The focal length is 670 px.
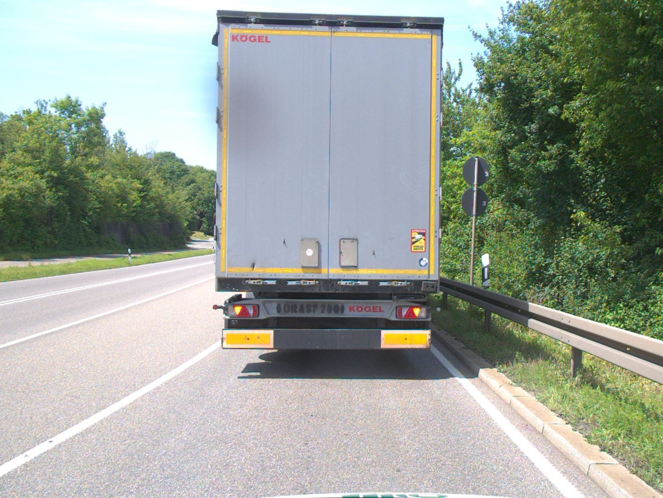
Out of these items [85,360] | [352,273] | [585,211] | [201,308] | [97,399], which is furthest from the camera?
[201,308]

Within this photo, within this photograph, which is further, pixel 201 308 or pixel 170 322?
pixel 201 308

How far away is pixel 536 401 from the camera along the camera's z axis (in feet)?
20.0

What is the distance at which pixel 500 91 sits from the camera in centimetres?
1494

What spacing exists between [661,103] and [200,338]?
805cm

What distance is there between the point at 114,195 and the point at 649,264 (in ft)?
219

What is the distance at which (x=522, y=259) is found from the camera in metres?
15.2

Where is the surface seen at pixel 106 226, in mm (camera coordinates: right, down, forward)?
(-22076, -2086, 66668)

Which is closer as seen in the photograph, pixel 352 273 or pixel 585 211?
pixel 352 273

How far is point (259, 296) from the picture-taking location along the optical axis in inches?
390

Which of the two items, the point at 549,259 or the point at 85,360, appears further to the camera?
the point at 549,259

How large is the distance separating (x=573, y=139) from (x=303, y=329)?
825 cm

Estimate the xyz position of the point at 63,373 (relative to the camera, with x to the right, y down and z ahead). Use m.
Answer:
(-3.12, 1.38, 7.94)

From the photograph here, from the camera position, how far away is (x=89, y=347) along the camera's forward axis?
32.4 ft

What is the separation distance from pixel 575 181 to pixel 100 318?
1028 cm

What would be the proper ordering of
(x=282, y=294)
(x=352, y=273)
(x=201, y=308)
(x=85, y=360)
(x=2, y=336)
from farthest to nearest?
(x=201, y=308), (x=2, y=336), (x=85, y=360), (x=282, y=294), (x=352, y=273)

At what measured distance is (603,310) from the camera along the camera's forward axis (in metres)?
11.8

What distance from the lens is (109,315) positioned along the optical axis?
1398 centimetres

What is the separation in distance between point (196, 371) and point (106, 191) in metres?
64.8

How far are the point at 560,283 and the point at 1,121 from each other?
233ft

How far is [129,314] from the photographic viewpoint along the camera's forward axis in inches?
561

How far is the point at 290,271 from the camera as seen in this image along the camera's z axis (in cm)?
749

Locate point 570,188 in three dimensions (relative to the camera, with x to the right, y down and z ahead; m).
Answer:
(5.27, -1.27, 14.53)
